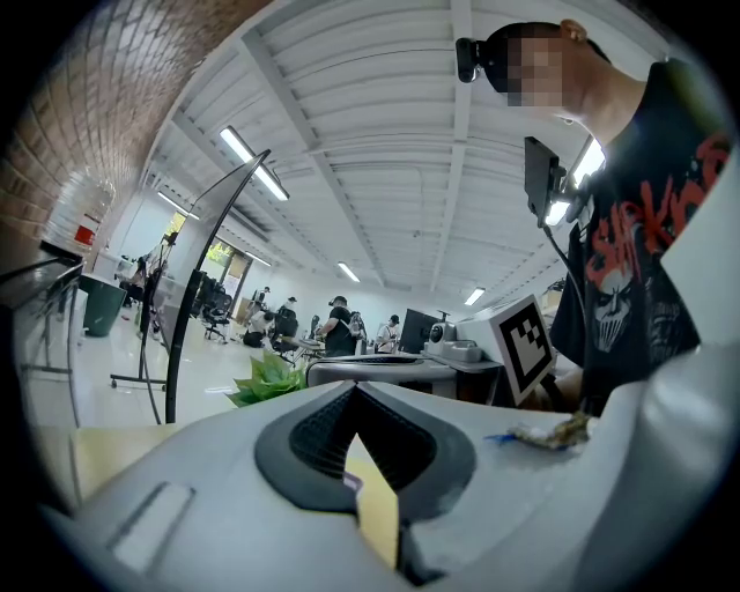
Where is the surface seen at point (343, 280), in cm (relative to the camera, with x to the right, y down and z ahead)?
(-75.5, -33.3, 459.7)

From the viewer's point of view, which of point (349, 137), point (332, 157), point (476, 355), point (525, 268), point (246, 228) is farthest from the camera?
point (246, 228)

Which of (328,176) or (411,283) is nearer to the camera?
(328,176)

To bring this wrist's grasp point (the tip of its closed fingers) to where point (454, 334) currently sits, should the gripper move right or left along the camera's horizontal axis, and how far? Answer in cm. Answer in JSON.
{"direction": "right", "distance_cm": 7.5}

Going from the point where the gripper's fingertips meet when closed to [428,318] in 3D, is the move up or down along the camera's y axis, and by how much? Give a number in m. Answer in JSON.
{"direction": "down", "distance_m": 0.375}

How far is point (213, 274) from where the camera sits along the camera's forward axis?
3883mm

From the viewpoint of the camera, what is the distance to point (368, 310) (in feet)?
14.226

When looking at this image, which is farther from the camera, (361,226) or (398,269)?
(398,269)

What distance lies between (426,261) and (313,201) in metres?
2.476

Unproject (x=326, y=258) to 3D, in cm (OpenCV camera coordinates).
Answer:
(-124.7, -94.3, 462.6)

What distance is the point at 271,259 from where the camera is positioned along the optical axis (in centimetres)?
450.4

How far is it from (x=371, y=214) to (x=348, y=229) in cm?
55.8

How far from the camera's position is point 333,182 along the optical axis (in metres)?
2.077

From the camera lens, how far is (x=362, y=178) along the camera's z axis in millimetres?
2038

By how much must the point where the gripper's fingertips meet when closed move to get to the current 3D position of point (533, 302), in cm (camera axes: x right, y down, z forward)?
(13.3, -4.5, 1.0)

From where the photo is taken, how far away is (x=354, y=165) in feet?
6.136

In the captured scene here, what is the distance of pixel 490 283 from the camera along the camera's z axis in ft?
11.546

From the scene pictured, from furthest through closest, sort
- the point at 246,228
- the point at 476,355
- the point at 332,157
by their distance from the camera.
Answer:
1. the point at 246,228
2. the point at 332,157
3. the point at 476,355

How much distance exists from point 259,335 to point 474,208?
448.8 centimetres

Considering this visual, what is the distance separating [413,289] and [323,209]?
2.888 m

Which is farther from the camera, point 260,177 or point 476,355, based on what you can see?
point 260,177

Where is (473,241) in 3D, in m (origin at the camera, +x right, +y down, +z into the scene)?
(1.617, -0.829, 2.500)

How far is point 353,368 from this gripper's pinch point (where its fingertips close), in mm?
25

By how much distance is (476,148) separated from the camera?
104.6cm

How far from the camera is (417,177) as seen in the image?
5.895 ft

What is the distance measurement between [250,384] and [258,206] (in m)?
3.787

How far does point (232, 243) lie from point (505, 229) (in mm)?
6087
